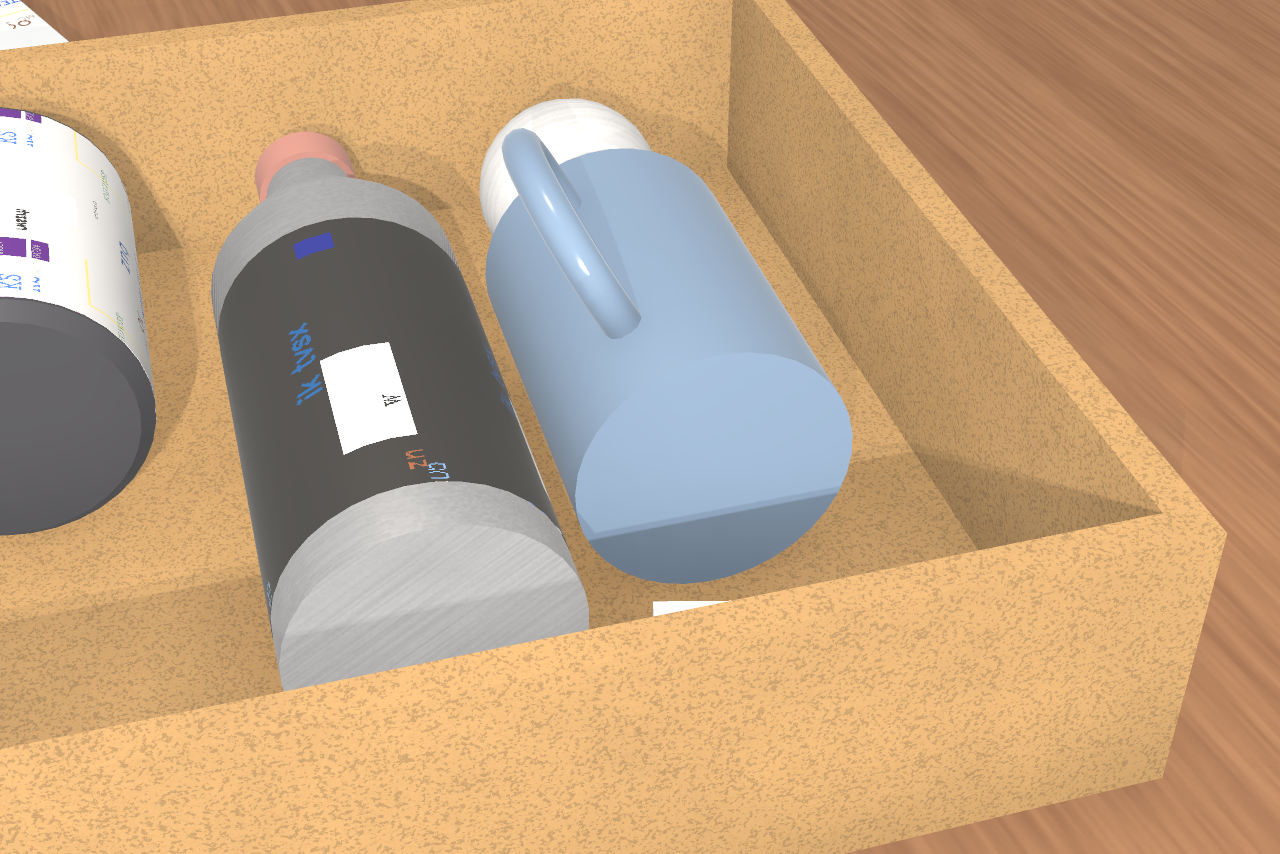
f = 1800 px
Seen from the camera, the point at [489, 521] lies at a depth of 381 millimetres.
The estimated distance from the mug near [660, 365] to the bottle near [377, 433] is 68 millimetres.
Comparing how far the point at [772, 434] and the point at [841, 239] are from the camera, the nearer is the point at [772, 434].
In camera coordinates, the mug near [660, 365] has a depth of 421 millimetres.
